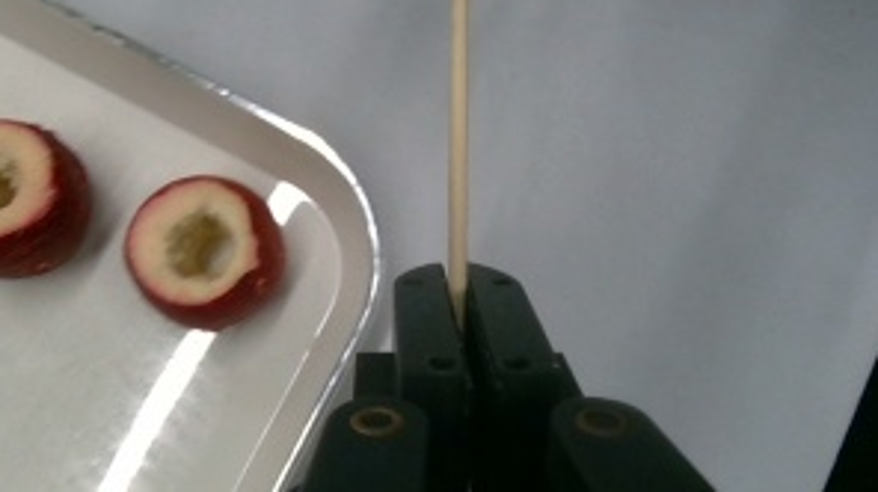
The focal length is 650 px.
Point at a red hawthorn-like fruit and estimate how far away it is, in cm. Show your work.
Position in the image: (203, 247)
Endpoints: (139, 288), (271, 214)
Apparent size = sqrt((271 - 139)^2 + (288 - 214)^2) = 151 px
Actual size: about 2.9 cm
Distance from the camera = focal length * actual size / apparent size = 650 * 2.9 / 151 = 12.5 cm
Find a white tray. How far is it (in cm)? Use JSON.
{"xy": [16, 413], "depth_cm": 13.7}
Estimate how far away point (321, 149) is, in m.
0.129
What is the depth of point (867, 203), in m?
0.154
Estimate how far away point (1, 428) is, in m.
0.137
